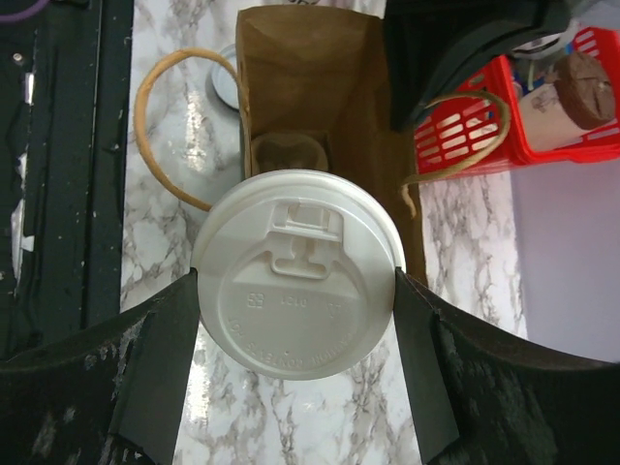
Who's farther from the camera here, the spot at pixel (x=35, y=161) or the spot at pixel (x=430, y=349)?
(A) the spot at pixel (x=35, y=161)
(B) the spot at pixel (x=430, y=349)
A
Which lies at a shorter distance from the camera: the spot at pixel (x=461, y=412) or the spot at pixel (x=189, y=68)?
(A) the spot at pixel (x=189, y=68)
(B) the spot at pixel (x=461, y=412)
B
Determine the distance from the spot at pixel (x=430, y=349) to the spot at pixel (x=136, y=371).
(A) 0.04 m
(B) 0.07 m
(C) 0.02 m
B
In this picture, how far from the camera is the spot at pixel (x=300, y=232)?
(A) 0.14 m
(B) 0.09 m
A
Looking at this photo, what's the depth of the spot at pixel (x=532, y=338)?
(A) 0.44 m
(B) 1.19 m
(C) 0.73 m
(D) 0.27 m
C
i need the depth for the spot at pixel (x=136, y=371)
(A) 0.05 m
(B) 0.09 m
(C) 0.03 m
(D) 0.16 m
B
